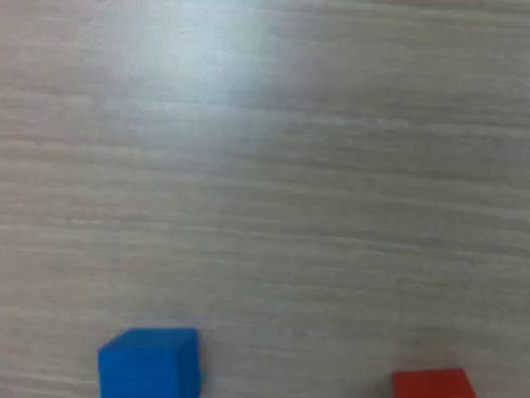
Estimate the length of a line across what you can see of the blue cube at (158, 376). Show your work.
Real size ≈ 3.5 cm
Opposite edges: (100, 376), (200, 376)
Size in the image = 200 − 100 = 100 px
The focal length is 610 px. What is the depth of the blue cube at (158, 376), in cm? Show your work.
Depth = focal length × real size / size in the image = 610 × 3.5 / 100 = 21.4 cm
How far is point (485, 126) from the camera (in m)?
0.205
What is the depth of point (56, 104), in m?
0.214
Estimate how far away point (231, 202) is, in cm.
21.4
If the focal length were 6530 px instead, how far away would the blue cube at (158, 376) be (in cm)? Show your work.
Depth = focal length × real size / size in the image = 6530 × 3.5 / 100 = 228.6 cm
